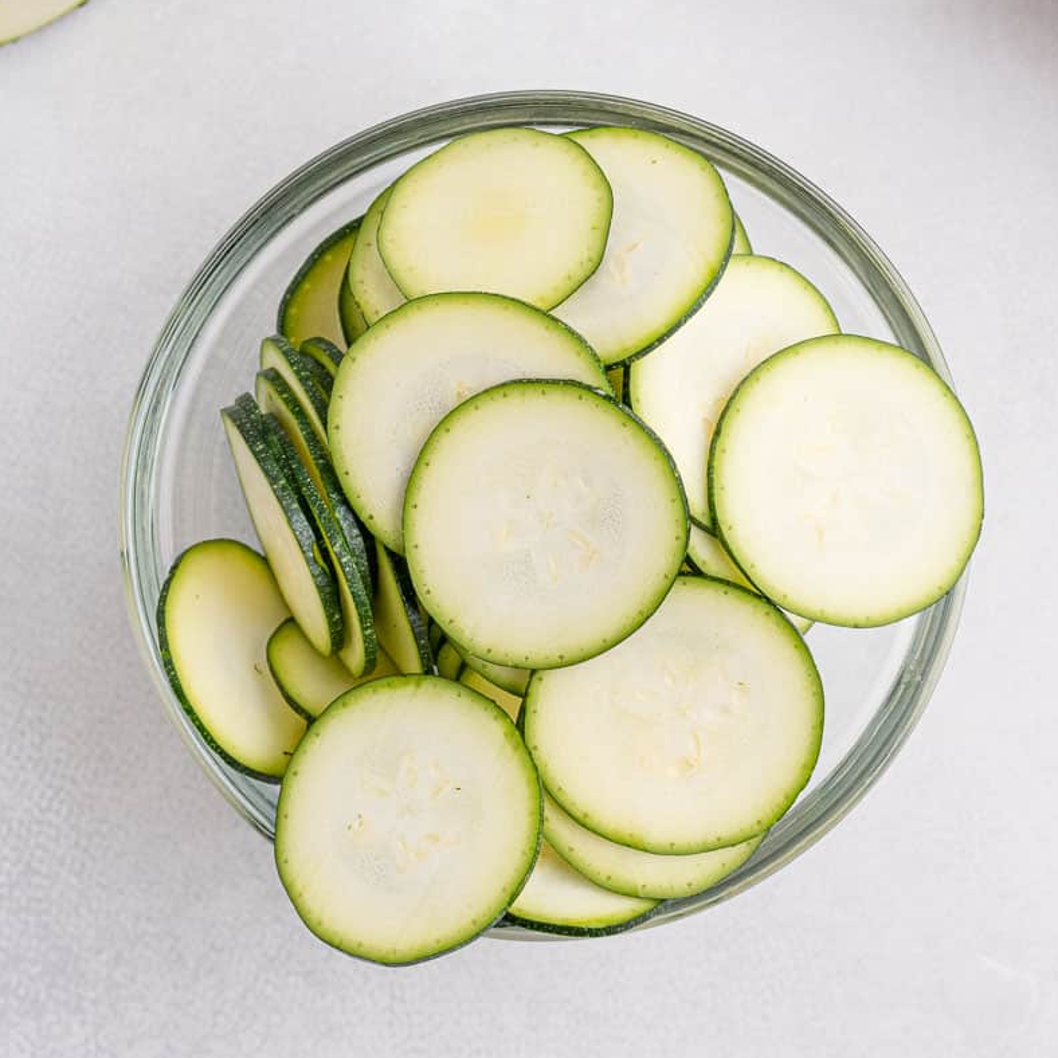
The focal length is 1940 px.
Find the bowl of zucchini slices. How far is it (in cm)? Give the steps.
Pixel: (547, 522)
Opposite edges: (293, 909), (776, 165)
Size in the image = sqrt((776 - 293)**2 + (909 - 165)**2) = 887 px
Physical size ~ 15.3 cm
Distance from the camera = focal length * physical size / size in the image = 1940 * 15.3 / 887 = 33.5 cm
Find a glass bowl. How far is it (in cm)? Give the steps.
Pixel: (347, 188)
Opposite edges: (177, 309), (957, 587)
Size in the image = sqrt((957 - 177)**2 + (587 - 309)**2) = 828 px
Physical size ~ 16.0 cm
Distance from the camera = focal length * physical size / size in the image = 1940 * 16.0 / 828 = 37.5 cm
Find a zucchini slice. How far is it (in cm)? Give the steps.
Pixel: (329, 525)
Opposite edges: (273, 367), (373, 666)
Size in the image = sqrt((373 - 273)**2 + (666 - 367)**2) = 315 px
Physical size ~ 5.3 cm
Distance from the camera = focal length * physical size / size in the image = 1940 * 5.3 / 315 = 32.6 cm
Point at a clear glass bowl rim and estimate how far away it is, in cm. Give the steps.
Pixel: (544, 116)
Opposite edges: (224, 236), (943, 659)
Size in the image = sqrt((943 - 224)**2 + (659 - 236)**2) = 834 px
Physical size ~ 15.9 cm
Distance from the camera = focal length * physical size / size in the image = 1940 * 15.9 / 834 = 37.0 cm
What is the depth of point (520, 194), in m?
0.334
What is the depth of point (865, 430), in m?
0.338
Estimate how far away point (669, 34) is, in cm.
42.7
